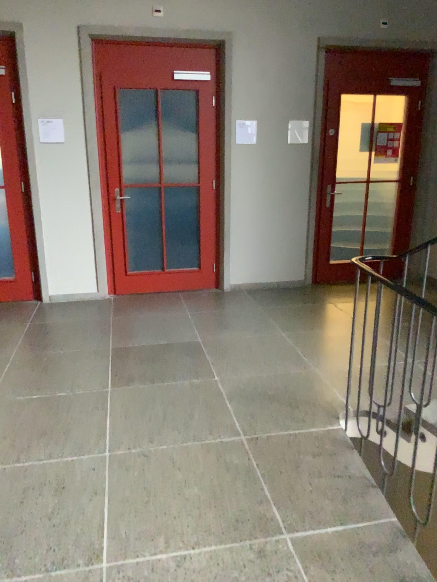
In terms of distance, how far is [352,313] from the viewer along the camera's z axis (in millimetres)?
2611

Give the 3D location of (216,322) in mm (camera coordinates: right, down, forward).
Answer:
(-12, 331, 4133)

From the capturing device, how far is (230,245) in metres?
4.92

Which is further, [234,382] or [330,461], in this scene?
[234,382]

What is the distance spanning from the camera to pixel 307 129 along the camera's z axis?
190 inches

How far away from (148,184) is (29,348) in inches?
78.0

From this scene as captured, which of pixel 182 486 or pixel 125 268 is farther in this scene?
pixel 125 268

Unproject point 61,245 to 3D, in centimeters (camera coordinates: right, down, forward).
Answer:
(-152, -38, 464)

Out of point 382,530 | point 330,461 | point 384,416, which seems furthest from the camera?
point 384,416

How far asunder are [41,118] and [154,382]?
8.95ft

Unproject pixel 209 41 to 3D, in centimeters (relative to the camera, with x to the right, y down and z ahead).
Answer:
(-8, -228, 446)

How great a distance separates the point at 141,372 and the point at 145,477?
1.09 meters

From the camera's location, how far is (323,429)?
2564 millimetres

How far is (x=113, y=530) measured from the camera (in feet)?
6.17

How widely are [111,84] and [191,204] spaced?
1.35 m

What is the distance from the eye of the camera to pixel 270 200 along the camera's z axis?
4938 mm

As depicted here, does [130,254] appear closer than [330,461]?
No

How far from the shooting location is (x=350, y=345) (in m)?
2.35

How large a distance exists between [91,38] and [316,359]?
339 cm

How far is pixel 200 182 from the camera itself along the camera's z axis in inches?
189

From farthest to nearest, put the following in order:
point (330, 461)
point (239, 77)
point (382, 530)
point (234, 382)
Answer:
point (239, 77)
point (234, 382)
point (330, 461)
point (382, 530)

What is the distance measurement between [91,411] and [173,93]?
3162mm

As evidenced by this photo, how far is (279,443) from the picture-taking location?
2445 millimetres
